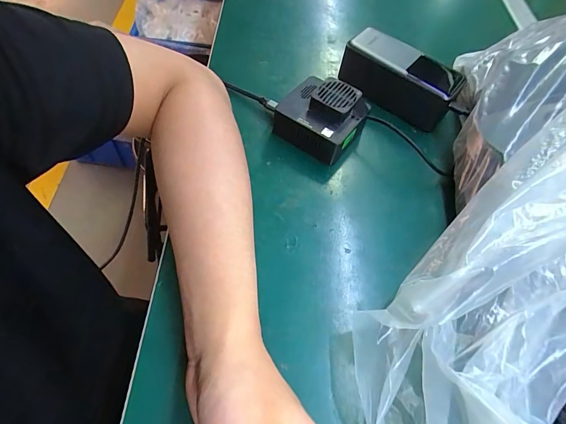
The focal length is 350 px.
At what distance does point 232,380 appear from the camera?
181 mm

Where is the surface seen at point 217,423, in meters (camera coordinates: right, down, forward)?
(-0.032, 0.103, 0.170)

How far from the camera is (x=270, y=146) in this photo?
0.365 meters

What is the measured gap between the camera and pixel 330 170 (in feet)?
1.183

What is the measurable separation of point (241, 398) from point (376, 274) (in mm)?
162

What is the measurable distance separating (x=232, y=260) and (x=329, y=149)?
17.3cm

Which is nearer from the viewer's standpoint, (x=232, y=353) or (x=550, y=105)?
(x=232, y=353)

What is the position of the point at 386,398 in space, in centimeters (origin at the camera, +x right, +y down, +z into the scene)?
(6.9, 12.4, 23.3)

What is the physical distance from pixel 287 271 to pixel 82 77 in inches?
8.02

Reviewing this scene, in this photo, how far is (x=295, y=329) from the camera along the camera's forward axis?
0.872 ft

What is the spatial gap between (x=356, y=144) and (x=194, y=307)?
249mm

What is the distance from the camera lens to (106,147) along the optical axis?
1280mm

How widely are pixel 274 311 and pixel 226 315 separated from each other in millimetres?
74

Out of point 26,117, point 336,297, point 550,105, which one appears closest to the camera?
point 26,117

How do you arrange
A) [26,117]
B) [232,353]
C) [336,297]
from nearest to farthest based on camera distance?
[232,353] < [26,117] < [336,297]

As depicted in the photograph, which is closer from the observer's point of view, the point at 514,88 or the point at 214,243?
the point at 214,243

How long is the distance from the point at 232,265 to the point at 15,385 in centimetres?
17.3

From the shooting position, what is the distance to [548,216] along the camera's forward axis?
0.219m

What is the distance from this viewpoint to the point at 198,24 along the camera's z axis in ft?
5.024

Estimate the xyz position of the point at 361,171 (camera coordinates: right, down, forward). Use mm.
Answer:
(82, -42, 367)

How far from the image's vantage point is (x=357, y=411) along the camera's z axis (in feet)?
0.797

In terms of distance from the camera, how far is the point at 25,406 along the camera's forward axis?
252 millimetres

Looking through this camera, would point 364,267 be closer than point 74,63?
No
